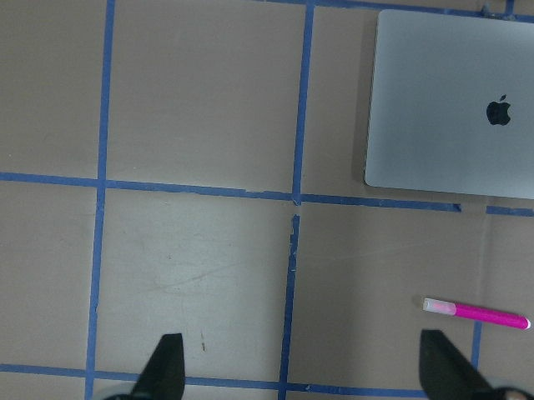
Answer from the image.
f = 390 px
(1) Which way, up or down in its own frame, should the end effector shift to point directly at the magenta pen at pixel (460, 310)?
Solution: Go down.
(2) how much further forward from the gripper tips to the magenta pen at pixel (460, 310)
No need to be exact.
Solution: Around 30 cm forward.
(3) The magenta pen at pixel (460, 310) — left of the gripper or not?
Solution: nope
